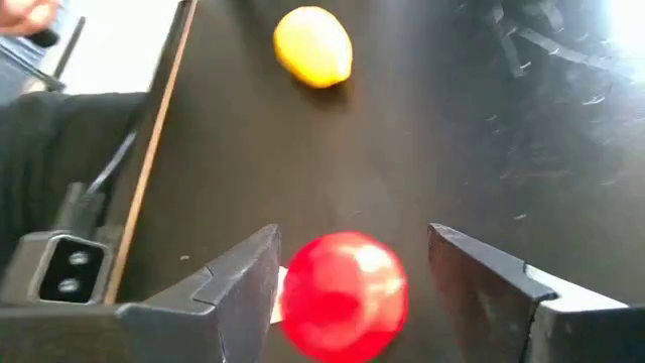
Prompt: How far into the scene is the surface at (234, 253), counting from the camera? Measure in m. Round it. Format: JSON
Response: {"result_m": 0.08}

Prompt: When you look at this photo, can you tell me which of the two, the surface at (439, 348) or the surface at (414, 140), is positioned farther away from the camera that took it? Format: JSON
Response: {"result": "surface at (414, 140)"}

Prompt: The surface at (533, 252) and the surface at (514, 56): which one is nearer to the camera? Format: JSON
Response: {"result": "surface at (533, 252)"}

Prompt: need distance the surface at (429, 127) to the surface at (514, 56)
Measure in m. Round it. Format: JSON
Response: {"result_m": 0.09}

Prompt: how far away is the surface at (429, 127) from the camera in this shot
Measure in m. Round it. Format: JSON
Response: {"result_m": 0.24}

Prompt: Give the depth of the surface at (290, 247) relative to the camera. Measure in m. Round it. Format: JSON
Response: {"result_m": 0.23}

